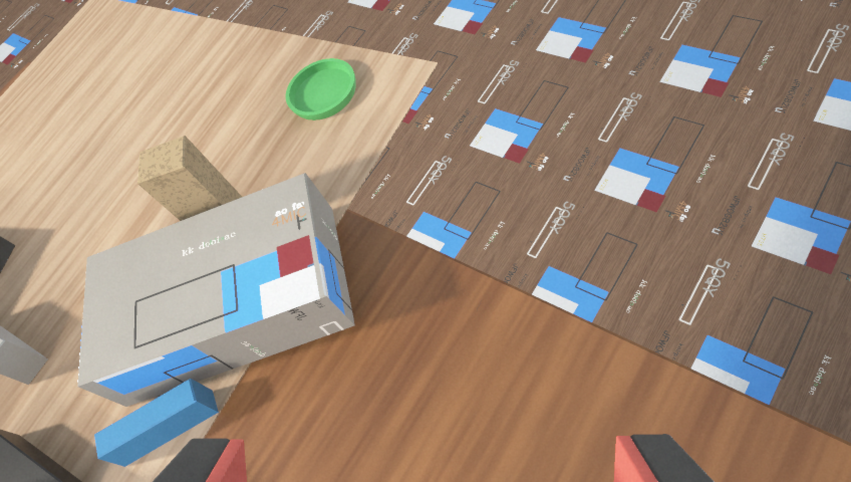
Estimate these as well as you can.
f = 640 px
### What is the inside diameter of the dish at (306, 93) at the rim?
4.5 cm

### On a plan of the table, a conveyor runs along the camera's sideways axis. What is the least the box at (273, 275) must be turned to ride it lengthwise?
14°

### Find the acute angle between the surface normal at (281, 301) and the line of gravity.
0°

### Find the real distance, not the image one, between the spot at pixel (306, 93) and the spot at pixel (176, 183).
12.8 cm

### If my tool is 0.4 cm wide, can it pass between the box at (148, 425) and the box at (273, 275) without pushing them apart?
Yes

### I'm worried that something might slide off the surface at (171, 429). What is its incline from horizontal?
90°

